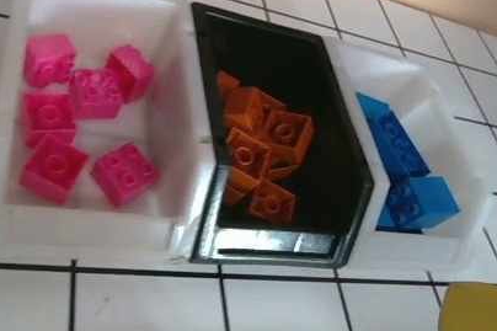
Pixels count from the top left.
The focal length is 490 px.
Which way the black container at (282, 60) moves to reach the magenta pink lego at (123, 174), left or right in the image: left.
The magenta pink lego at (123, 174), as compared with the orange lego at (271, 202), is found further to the left in the image.
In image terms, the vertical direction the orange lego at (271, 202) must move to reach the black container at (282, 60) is up.
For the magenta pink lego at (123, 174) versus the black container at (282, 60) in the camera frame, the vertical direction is down.
